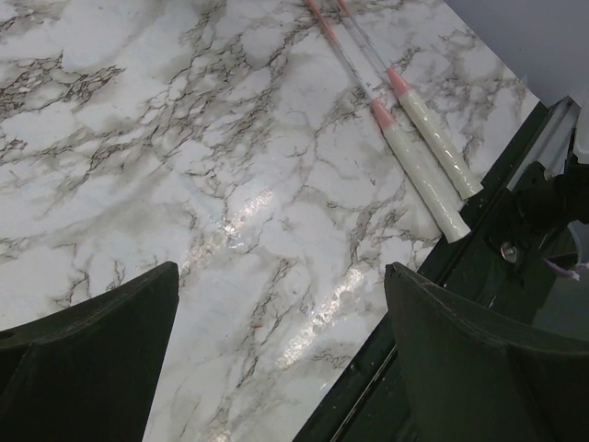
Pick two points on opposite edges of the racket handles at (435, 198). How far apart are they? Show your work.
True span ≈ 16.6 cm
Edge pixels: (388, 125), (461, 238)
Span in the image = √((461 - 388)² + (238 - 125)²) = 135 px
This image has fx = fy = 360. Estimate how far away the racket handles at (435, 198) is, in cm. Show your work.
Depth = focal length · true span / span in the image = 360 · 16.6 / 135 = 44.3 cm
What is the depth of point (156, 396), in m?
0.286
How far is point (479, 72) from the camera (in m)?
0.599
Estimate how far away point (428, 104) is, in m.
0.524
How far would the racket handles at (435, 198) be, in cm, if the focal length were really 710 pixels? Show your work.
Depth = focal length · true span / span in the image = 710 · 16.6 / 135 = 87.3 cm
